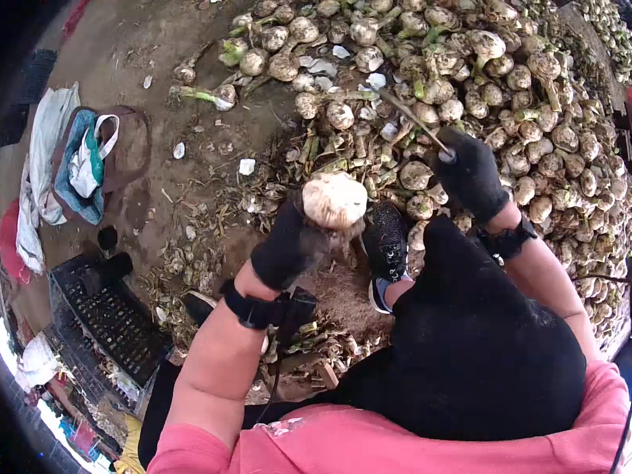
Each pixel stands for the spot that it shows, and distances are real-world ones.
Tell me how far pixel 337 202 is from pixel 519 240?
0.714 feet

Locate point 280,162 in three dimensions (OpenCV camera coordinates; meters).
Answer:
(-0.071, -0.144, 0.454)

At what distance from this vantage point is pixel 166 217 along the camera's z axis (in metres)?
0.514

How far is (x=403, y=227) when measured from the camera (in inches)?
17.53

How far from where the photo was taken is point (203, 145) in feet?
1.529

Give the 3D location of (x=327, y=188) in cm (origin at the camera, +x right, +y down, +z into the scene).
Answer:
(0.9, -4.0, 20.2)

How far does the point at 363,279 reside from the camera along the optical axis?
507 millimetres

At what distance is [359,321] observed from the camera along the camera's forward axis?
21.09 inches

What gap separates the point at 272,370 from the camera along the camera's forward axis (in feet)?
1.849

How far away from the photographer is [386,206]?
435 mm

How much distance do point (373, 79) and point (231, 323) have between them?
466 mm

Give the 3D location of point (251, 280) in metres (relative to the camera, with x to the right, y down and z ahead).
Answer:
(-0.068, 0.045, 0.246)

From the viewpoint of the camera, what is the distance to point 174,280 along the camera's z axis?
53.0 cm

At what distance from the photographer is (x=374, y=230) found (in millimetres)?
427

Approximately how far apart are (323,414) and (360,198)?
20.6cm
